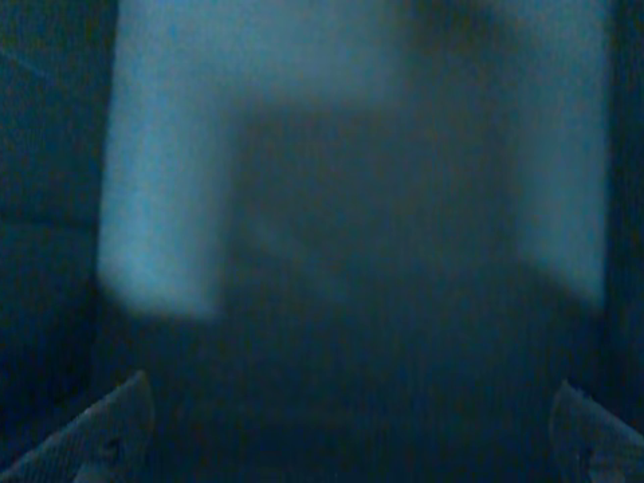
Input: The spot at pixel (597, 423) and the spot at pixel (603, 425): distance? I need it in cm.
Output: 0.2 cm
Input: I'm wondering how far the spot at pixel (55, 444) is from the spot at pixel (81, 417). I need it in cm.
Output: 0.7 cm
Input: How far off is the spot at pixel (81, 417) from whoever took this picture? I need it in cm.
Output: 7.4 cm
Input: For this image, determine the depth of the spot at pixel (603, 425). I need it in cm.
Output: 7.3 cm
